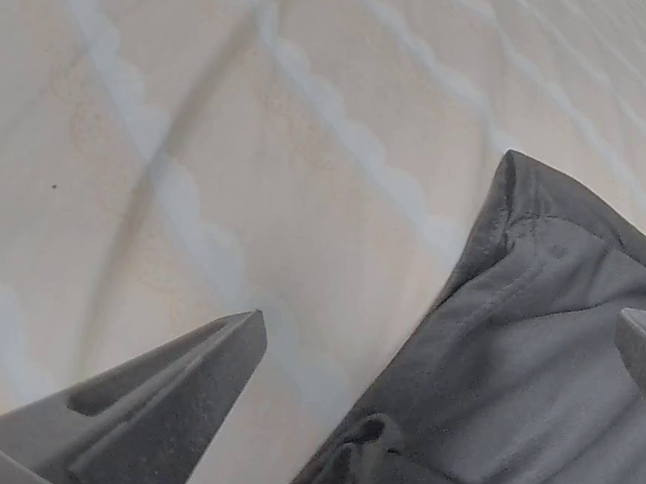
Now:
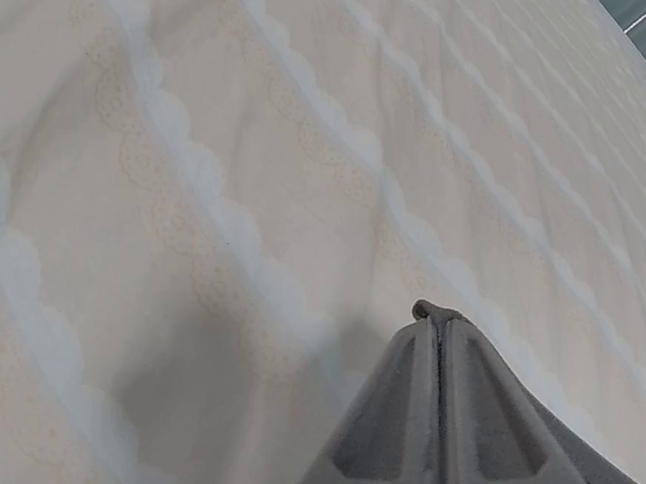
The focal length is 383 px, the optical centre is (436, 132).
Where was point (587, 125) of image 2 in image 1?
[633, 25]
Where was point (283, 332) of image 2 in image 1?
[458, 102]
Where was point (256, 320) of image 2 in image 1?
[441, 94]
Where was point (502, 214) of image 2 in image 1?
[576, 67]
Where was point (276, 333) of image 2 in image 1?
[454, 102]
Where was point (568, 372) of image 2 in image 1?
[637, 175]
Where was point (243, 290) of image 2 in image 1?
[431, 77]
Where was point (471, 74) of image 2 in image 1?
out of view
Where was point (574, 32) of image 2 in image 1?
out of view
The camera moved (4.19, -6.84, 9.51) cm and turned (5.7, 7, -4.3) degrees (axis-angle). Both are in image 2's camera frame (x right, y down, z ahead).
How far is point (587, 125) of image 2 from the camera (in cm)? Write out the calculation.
Match in image 1: (633, 25)
Lens distortion: too large to triangulate
Depth ≈ 41.2 cm
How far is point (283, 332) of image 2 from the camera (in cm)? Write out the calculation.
Match in image 1: (458, 102)
Lens distortion: too large to triangulate
Depth ≈ 12.5 cm
